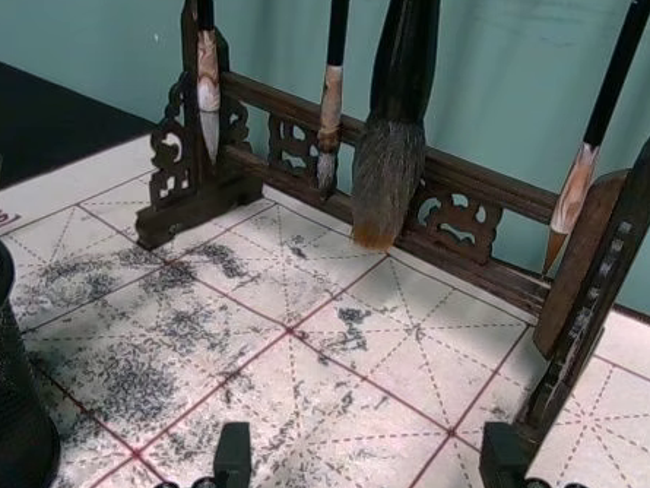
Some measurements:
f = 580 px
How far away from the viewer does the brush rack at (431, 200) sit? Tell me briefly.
28.7cm.
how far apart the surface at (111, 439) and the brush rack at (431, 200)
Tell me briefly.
Close to 18.5cm.
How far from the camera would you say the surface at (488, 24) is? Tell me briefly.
The depth is 33.7cm.
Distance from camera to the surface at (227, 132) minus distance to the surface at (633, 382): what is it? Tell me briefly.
About 6.0cm.
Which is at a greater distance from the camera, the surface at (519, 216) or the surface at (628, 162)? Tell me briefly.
the surface at (519, 216)
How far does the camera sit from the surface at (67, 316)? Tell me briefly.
It's roughly 31.1cm from the lens.
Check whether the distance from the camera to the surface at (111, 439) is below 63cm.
yes
